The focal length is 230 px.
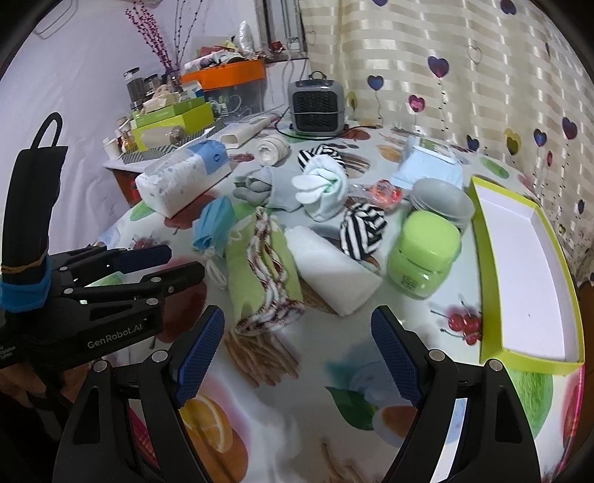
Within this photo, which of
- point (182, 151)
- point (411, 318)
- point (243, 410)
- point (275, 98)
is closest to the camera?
point (243, 410)

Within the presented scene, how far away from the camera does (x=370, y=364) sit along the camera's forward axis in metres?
0.147

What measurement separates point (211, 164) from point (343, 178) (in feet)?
0.703

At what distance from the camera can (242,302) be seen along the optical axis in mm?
159

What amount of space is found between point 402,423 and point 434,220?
156 millimetres

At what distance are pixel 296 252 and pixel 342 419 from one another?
14.3 centimetres

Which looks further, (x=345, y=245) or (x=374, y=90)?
(x=374, y=90)

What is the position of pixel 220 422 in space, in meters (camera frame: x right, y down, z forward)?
(-0.054, 0.124, 0.122)

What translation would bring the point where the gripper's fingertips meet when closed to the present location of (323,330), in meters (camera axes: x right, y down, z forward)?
(0.021, 0.027, 0.042)

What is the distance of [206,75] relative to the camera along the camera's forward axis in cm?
53.3

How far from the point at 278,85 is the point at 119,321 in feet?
2.763

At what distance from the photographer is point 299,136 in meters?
0.479

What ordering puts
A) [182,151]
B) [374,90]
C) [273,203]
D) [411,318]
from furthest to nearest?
[374,90]
[182,151]
[273,203]
[411,318]

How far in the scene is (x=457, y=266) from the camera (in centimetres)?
19.6

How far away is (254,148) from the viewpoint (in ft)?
1.471

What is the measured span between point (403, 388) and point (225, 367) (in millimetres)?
133

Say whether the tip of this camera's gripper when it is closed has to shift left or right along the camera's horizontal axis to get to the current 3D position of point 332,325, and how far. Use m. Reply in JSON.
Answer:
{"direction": "right", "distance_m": 0.028}

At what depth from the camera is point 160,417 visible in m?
0.043

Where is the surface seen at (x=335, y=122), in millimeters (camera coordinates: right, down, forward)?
(86, -270, 427)

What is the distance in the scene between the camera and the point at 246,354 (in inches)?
6.33

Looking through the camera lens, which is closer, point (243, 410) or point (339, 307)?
point (243, 410)

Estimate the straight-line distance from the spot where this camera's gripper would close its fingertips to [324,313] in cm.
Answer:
5.9

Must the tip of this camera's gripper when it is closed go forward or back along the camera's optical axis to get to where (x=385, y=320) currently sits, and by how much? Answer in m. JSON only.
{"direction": "back", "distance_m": 0.034}

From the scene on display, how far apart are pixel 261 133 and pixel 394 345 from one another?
22.02 inches

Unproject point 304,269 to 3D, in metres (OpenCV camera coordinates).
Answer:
(0.007, 0.018, 0.196)

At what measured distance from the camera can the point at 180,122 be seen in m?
0.503

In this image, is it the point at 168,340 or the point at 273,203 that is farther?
the point at 273,203
